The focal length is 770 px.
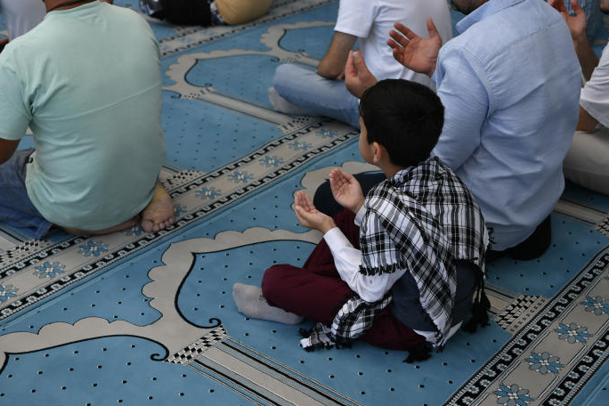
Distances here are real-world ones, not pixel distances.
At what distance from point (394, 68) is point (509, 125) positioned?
0.88 m

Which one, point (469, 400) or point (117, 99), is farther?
point (117, 99)

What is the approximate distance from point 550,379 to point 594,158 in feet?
3.46

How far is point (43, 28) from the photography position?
2.14 m

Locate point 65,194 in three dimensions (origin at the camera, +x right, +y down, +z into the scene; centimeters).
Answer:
(-73, -3, 234)

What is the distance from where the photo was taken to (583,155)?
9.07 ft

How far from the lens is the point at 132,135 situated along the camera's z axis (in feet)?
7.61

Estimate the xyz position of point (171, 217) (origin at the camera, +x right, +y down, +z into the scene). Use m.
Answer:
(-0.45, 0.05, 2.59)

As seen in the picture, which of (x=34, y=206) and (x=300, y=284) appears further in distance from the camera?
(x=34, y=206)

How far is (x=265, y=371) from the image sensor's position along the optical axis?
78.2 inches

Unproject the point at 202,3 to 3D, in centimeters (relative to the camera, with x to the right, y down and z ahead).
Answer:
(-58, -114, 438)

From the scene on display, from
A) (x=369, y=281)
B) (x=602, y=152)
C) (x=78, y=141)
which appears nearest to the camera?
(x=369, y=281)

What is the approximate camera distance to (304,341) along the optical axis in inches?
80.8

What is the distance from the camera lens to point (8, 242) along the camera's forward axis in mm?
2505

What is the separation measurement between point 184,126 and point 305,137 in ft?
1.72

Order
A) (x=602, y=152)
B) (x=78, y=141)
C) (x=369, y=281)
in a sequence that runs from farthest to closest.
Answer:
1. (x=602, y=152)
2. (x=78, y=141)
3. (x=369, y=281)

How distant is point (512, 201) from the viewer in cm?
227

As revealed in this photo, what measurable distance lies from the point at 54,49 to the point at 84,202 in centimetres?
48

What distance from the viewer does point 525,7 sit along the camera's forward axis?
6.96 ft

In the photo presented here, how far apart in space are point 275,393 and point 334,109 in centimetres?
159

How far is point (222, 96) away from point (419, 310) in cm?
194

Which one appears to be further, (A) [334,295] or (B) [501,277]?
(B) [501,277]

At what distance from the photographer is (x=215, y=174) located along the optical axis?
9.60ft
